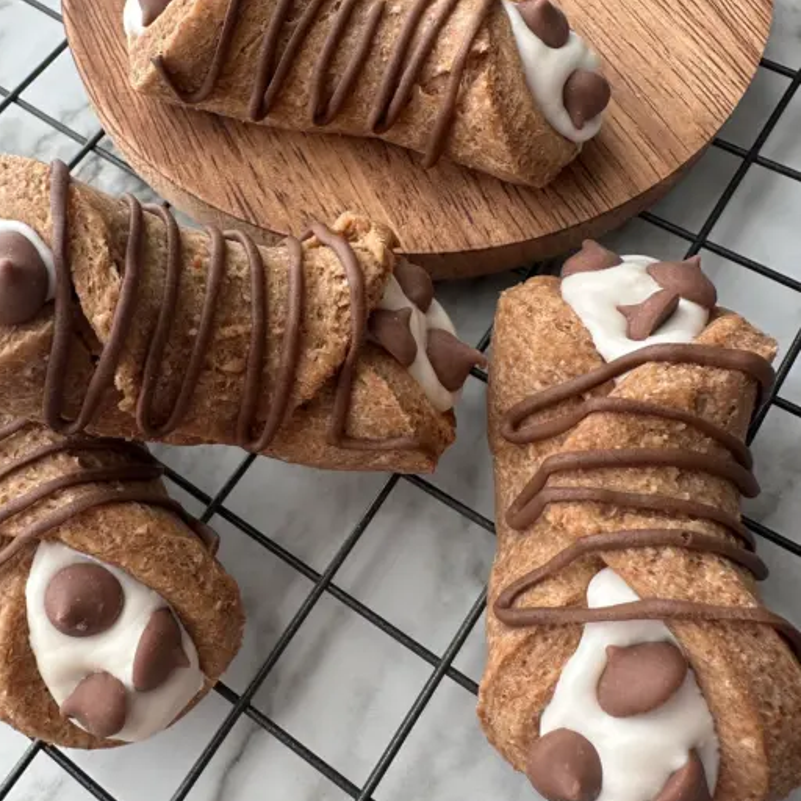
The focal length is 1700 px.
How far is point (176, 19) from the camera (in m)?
0.247
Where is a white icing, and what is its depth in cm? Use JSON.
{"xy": [631, 736], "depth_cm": 19.7}
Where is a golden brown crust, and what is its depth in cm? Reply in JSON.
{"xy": [219, 382], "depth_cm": 21.7}
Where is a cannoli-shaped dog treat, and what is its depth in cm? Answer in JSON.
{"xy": [171, 326], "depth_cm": 21.2}
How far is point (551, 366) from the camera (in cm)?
22.1
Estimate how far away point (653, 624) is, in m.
0.201
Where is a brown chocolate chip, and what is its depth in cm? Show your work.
Position in the image: (7, 280)
Edges: (0, 324), (13, 230)
Size in pixels = √((13 - 0)² + (324 - 230)²) = 95 px
Actual size ≈ 1.1 cm
Distance from the camera = focal length × actual size / size in pixels = 1700 × 1.1 / 95 = 19.7 cm
